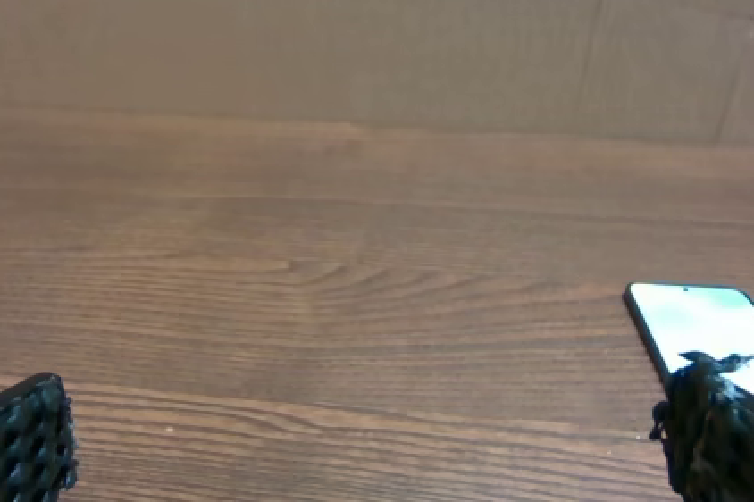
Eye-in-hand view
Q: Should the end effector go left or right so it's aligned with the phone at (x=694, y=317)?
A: right
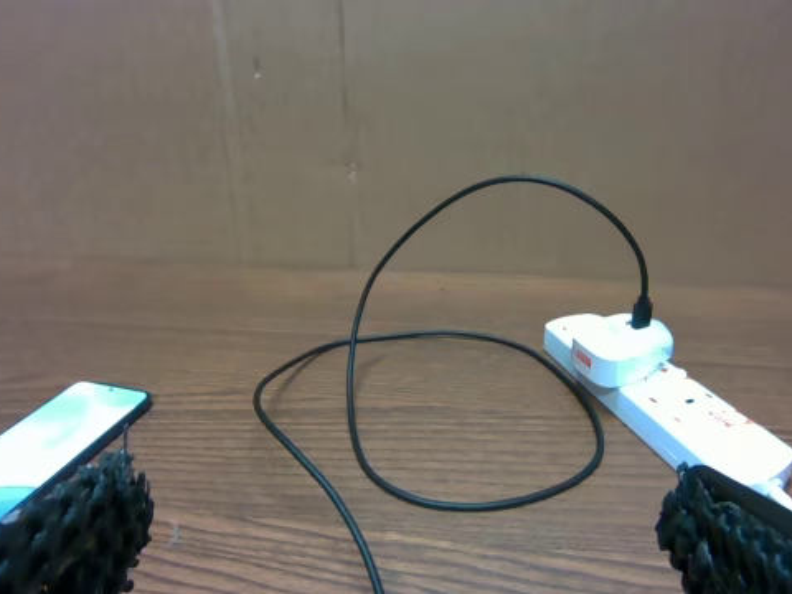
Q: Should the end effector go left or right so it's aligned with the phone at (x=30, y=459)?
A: left
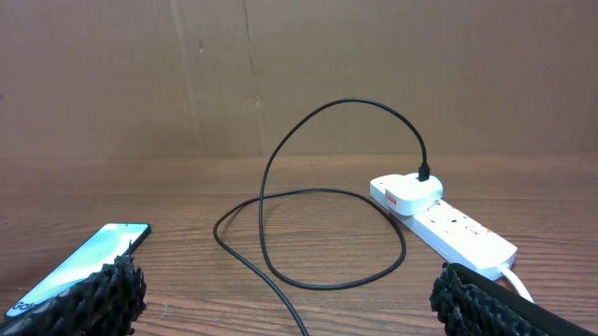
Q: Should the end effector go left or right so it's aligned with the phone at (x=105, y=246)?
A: left
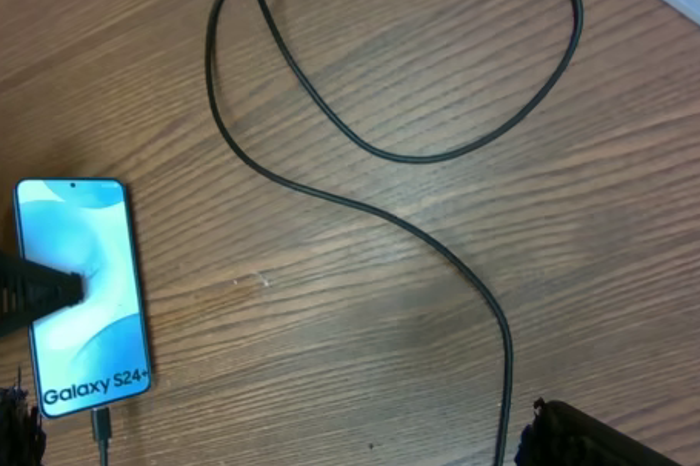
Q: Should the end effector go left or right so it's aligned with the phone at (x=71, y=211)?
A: left
